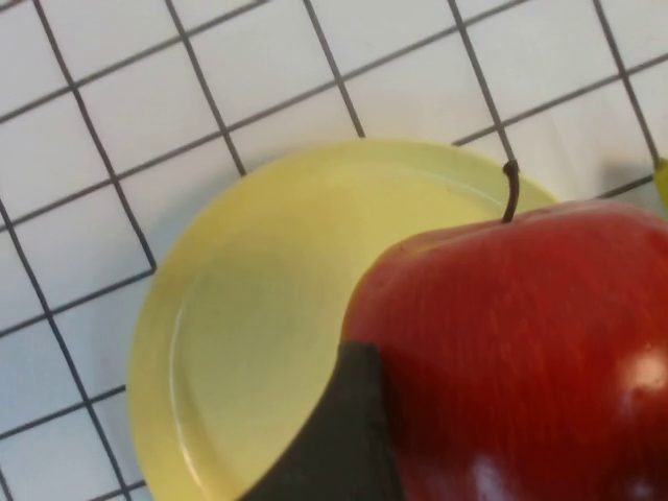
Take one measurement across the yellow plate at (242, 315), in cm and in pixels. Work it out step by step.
Real size ≈ 15.0 cm
Opposite edges: (136, 447), (417, 143)
Apparent size = √((417 - 136)² + (447 - 143)²) = 414 px
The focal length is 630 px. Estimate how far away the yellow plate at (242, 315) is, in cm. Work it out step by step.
Depth = focal length × real size / apparent size = 630 × 15.0 / 414 = 22.8 cm
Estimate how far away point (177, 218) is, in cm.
24.6
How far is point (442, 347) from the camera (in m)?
0.093
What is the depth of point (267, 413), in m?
0.247
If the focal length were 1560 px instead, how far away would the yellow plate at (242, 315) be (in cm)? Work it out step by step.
Depth = focal length × real size / apparent size = 1560 × 15.0 / 414 = 56.5 cm
